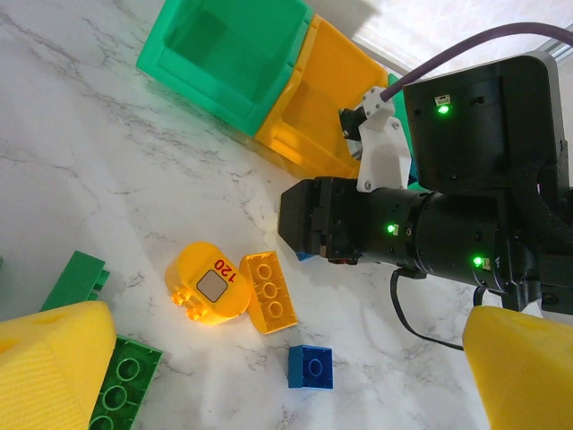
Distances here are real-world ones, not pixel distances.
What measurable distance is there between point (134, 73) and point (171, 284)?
8.09 inches

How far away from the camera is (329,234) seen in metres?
0.25

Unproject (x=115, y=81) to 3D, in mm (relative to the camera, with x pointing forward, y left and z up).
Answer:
(313, 154, 118)

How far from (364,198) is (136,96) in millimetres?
226

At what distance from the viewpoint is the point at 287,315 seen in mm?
288

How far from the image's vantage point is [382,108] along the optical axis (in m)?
0.27

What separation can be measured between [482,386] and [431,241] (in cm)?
12.6

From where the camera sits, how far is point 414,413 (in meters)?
0.34

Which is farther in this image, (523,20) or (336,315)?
(523,20)

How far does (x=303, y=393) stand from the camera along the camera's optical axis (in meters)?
0.29

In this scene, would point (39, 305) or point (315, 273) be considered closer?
point (39, 305)

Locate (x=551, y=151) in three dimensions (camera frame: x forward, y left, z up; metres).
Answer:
(0.158, -0.122, 0.028)

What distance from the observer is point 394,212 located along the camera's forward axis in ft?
0.76

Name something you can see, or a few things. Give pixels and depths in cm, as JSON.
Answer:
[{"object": "green lego", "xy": [121, 386], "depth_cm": 20.6}]

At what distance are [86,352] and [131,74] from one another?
30.7 cm

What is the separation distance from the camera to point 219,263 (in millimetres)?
262

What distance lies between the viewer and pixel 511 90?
16.0 cm

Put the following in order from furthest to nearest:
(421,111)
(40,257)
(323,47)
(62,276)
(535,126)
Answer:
(323,47), (40,257), (62,276), (421,111), (535,126)
